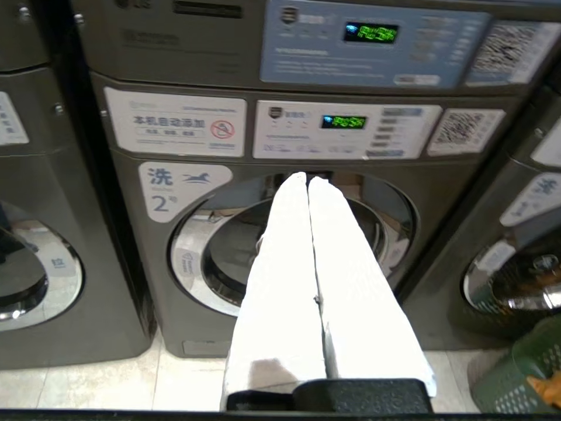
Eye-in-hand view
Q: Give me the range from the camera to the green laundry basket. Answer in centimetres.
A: ~111.8 cm
